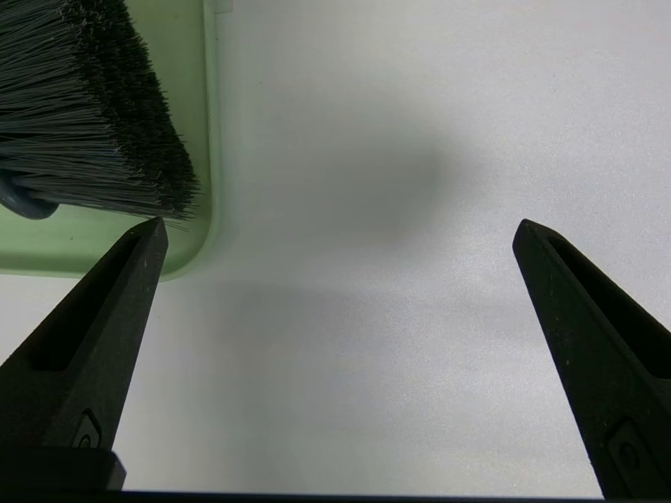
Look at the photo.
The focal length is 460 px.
Operator: ok so the point at column 619, row 311 and the point at column 421, row 175, which one is further away from the camera in this shot
Robot: the point at column 421, row 175
Operator: Could you tell me how far apart the point at column 446, row 330 and the point at column 465, row 217 really are?
Robot: 0.049m
Operator: depth of the point at column 473, row 221
Robot: 0.191m
Operator: What's the depth of the point at column 446, row 330 in this frame?
Robot: 0.201m
